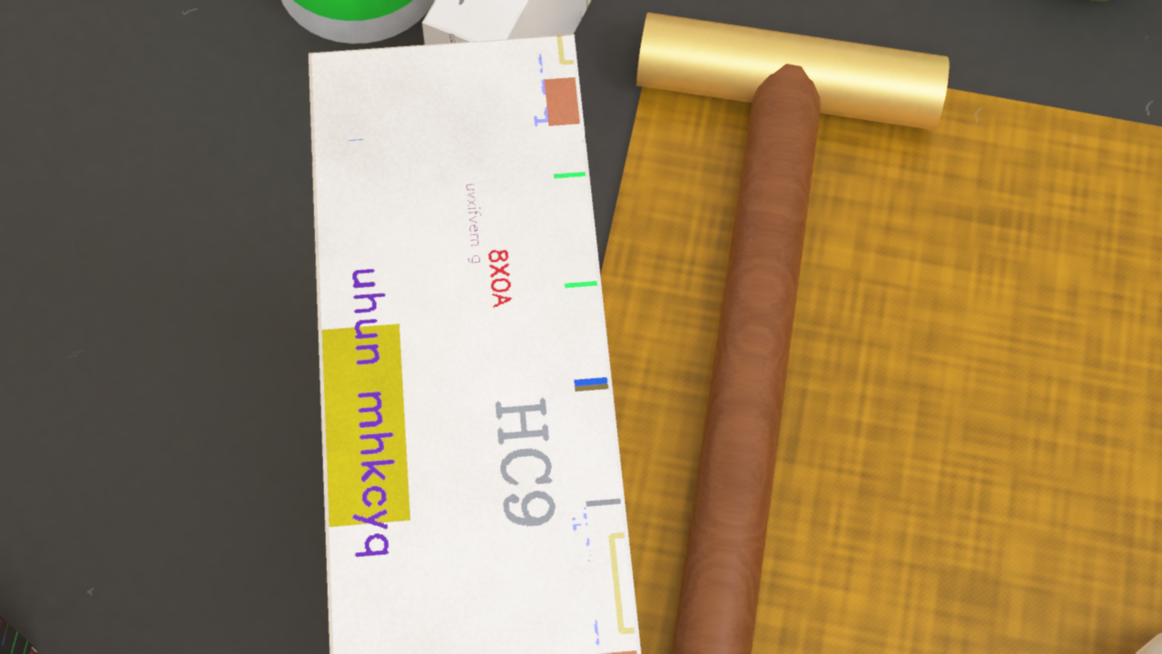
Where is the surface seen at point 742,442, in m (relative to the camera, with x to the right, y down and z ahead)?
(0.052, 0.038, 0.575)

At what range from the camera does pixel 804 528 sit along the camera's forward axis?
590 millimetres

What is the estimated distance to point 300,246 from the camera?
0.63 metres

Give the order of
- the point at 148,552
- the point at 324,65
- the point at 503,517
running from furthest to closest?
the point at 148,552, the point at 324,65, the point at 503,517

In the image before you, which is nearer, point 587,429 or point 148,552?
point 587,429

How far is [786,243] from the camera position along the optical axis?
607 mm

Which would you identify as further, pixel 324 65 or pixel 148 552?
pixel 148 552

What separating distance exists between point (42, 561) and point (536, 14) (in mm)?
247

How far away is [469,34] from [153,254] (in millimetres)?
143

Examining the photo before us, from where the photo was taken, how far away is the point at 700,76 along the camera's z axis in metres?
0.64

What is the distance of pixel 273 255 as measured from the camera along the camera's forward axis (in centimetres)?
63.1

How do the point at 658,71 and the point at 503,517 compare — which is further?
the point at 658,71

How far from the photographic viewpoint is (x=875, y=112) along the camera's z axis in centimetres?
63.9

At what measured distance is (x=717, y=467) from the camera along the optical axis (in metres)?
0.57

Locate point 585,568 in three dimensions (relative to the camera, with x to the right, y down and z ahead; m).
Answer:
(0.001, 0.049, 0.357)

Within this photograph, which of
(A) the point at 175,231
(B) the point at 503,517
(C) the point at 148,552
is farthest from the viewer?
(A) the point at 175,231

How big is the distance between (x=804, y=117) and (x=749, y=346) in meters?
0.09

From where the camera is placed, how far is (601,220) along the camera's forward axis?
63.9 centimetres

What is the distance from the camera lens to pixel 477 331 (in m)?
0.38

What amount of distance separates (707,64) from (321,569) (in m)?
0.22

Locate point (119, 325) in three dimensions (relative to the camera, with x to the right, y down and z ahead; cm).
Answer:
(-16.1, 0.0, 61.9)

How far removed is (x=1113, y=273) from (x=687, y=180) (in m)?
0.15

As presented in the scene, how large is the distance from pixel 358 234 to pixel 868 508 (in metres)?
0.27
